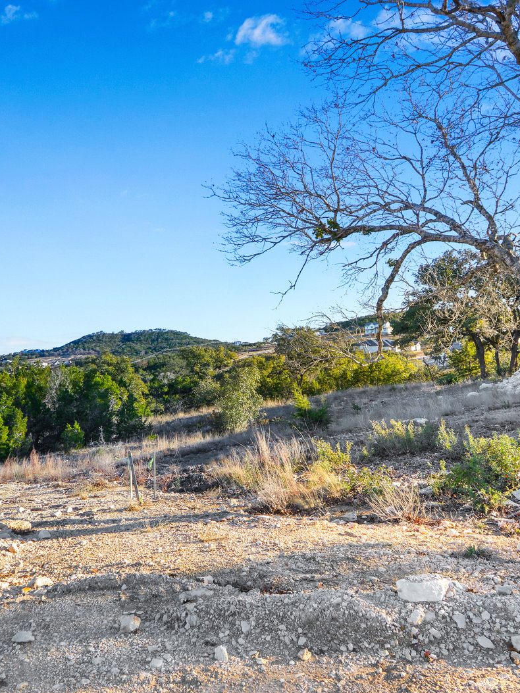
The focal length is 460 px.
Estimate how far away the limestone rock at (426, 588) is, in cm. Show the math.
Endpoints: (396, 584), (449, 582)
Actual span ≈ 30.0 cm
Span in pixels = √((449 − 396)² + (584 − 582)²) = 53 px
Depth = focal length × actual span / span in pixels = 460 × 30.0 / 53 = 260.4 cm
